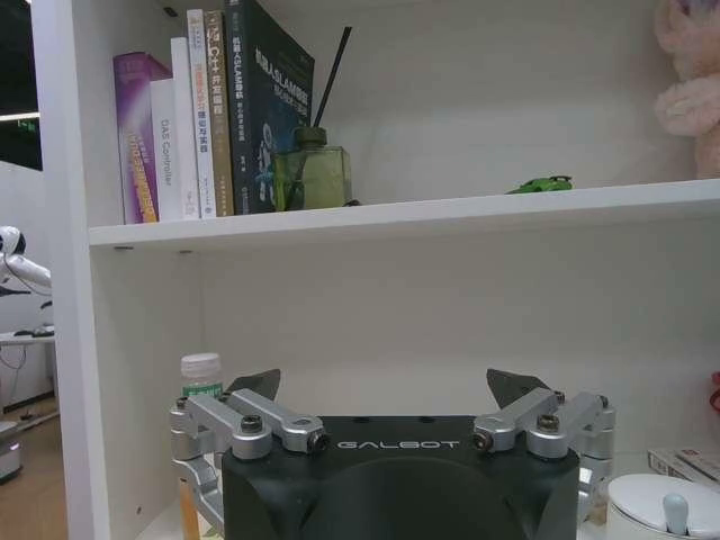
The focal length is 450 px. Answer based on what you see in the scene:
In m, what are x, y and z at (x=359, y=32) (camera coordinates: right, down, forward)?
(-0.001, -0.361, 0.649)

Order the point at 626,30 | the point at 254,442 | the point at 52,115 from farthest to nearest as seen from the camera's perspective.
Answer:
the point at 52,115
the point at 626,30
the point at 254,442

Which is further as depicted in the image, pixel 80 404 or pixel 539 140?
pixel 80 404

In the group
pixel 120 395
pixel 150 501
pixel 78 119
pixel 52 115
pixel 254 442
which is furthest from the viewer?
pixel 52 115

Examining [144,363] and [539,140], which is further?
[539,140]

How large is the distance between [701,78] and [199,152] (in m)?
0.56

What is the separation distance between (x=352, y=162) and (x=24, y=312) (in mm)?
3974

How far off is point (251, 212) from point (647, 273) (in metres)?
0.54

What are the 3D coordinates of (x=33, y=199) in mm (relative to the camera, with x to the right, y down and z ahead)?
(-2851, -668, 3828)

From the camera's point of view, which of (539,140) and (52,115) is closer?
(539,140)

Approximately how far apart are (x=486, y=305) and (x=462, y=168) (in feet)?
0.66

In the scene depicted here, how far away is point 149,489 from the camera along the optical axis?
1.714ft

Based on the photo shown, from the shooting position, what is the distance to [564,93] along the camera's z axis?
61.8cm

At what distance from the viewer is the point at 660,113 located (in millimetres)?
508

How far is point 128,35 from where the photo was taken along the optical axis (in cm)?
53.6

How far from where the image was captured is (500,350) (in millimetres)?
636

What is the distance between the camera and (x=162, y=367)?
1.862ft

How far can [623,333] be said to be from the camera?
0.62 metres

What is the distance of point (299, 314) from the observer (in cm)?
66.8

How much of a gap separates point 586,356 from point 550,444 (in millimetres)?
566

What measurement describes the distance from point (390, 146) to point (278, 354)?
35.4cm

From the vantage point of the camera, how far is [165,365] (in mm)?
574

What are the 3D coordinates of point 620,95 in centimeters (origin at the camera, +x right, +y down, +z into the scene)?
(36.2, -25.2, 60.9)
